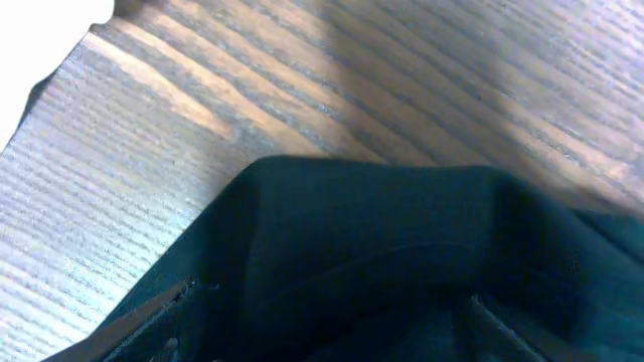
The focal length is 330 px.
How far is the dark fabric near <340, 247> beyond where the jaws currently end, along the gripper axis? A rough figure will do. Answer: 2 cm
